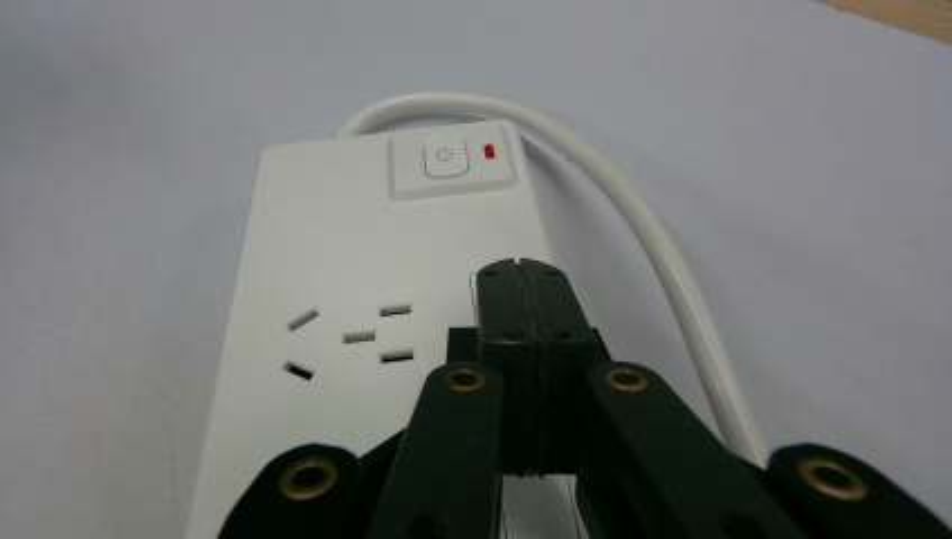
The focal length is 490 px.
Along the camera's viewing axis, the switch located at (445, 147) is 15cm out.
